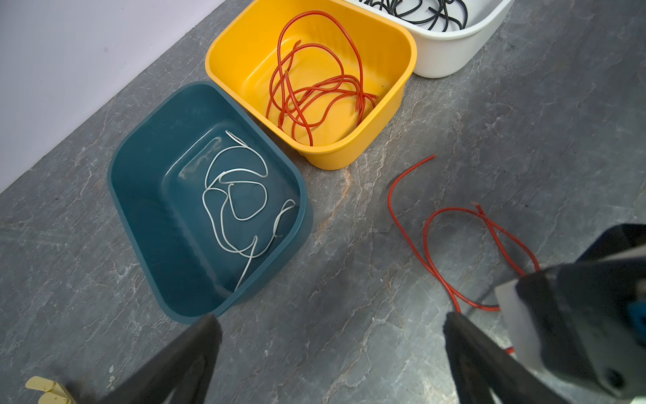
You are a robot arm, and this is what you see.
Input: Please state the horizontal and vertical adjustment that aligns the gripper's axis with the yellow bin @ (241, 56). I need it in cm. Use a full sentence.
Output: In the tool frame, pointing the fingers straight at the yellow bin @ (241, 56) calls for a shift of 11.9 cm to the left and 11.2 cm up.
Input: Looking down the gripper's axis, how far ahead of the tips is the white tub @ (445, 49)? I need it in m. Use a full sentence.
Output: Ignoring sideways offset, the white tub @ (445, 49) is ahead of the fingertips along the tool axis by 0.211 m.
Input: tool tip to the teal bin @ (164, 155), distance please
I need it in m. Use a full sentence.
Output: The distance from the fingertips to the teal bin @ (164, 155) is 0.327 m.
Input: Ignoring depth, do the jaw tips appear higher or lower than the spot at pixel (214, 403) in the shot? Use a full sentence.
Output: The jaw tips are higher in the shot.
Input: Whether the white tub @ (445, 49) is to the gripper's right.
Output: yes
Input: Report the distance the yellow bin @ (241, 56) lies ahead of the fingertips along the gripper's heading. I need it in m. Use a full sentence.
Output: The gripper's remaining advance to be level with the yellow bin @ (241, 56) is 0.316 m.
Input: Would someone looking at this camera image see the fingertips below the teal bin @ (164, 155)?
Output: Yes.
